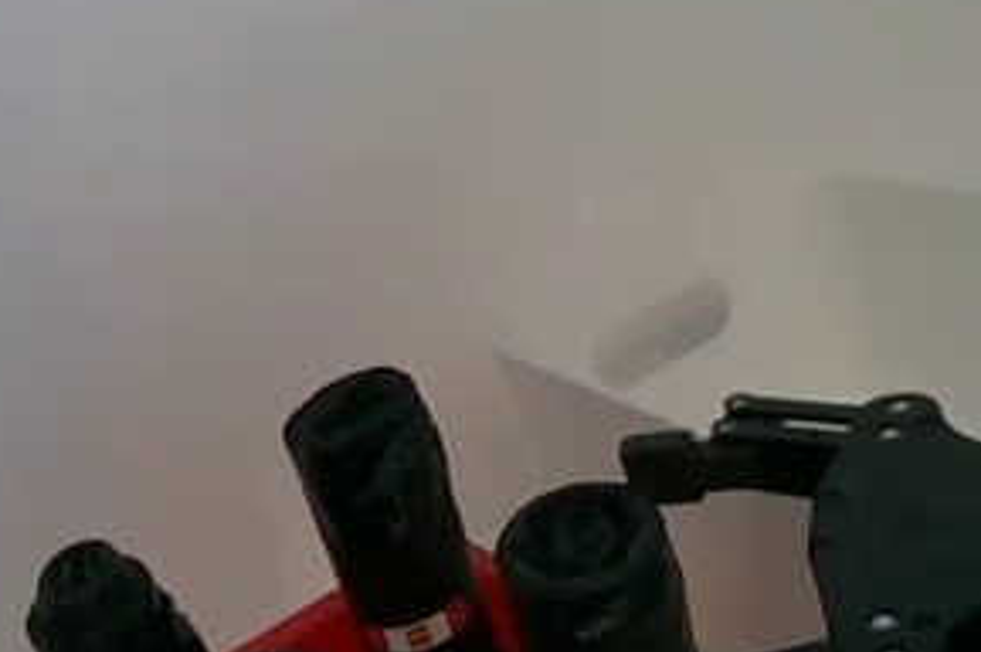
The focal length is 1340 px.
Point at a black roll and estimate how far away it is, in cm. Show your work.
Location: (364, 443)
Edge pixels: (360, 623), (474, 580)
Span in pixels = √((474 - 360)² + (623 - 580)²) = 122 px
Actual span ≈ 3.8 cm
Distance from the camera = focal length · actual span / span in pixels = 1340 · 3.8 / 122 = 41.7 cm
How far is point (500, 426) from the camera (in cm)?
62.5
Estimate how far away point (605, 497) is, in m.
0.325
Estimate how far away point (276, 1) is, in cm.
53.1
